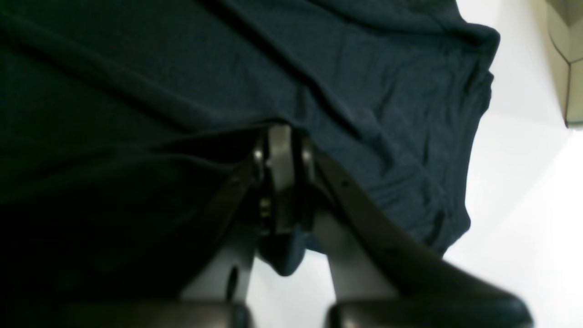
Give me the direct distance from the surface at (514, 155) to the surface at (335, 177). Use centimeters. A rough figure will do. 31 cm
If I'm looking through this camera, how far away is the surface at (176, 62), in centimeters? A rough figure will do. 19 cm or so.
Which has more distance from the camera: the surface at (532, 272) or the surface at (258, 117)? That's the surface at (532, 272).
What's the camera depth reading for the surface at (514, 155), in centimeters? A rough figure will do. Looks like 28 cm.
From the surface at (176, 62), how far is the surface at (258, 117), in centimeters? A rough figure will do. It comes to 7 cm.
I need to know: is the surface at (564, 250) over 60 cm from the camera? Nope.
Give me the depth of the surface at (335, 177). Use centimeters. A rough figure will do. Estimated at 8 cm.
